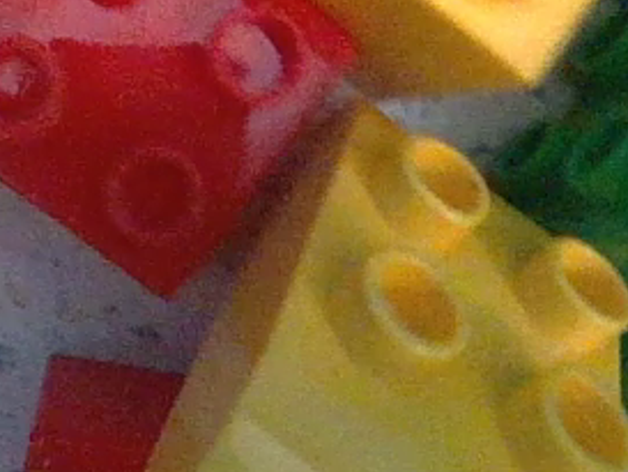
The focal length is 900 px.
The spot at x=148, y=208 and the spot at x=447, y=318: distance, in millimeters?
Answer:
~32 mm
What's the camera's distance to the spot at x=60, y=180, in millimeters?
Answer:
~83 mm
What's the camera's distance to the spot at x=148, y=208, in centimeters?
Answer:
~8 cm
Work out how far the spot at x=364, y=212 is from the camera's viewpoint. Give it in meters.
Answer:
~0.08 m
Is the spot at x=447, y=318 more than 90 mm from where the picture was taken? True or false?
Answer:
false
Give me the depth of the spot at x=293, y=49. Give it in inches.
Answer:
~3 in
